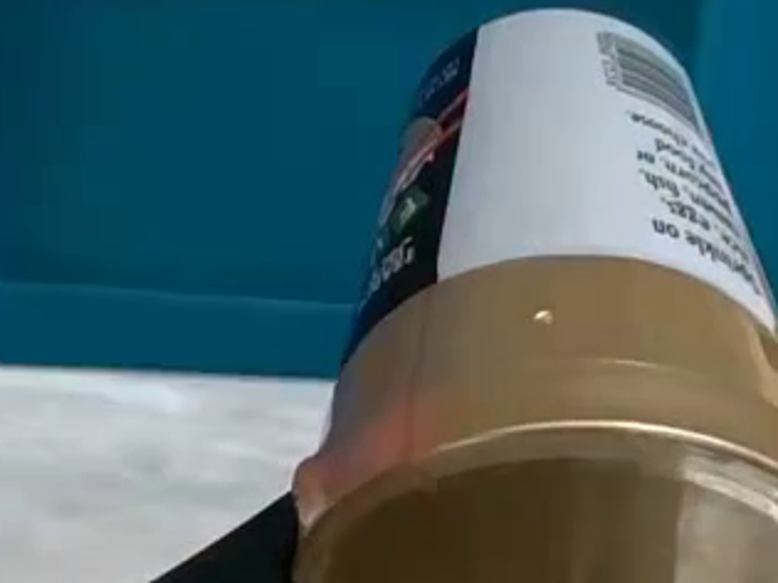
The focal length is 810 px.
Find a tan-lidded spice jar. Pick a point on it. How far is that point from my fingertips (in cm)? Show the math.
Where the fingertips would meet: pixel (568, 513), depth ≈ 10.9 cm
Tan-lidded spice jar: pixel (552, 300), depth ≈ 8.9 cm
Ahead = object depth − fingertip depth = 8.9 − 10.9 = -2.0 cm
Right of the fingertips ≈ -0.4 cm
Down from the fingertips ≈ -2.7 cm
Straight-line distance = √(ahead² + right² + down²) = √((-2.0)² + (-0.4)² + (-2.7)²) = 3.4 cm
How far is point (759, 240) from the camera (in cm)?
28.0
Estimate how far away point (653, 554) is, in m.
0.09
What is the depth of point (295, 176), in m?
0.25
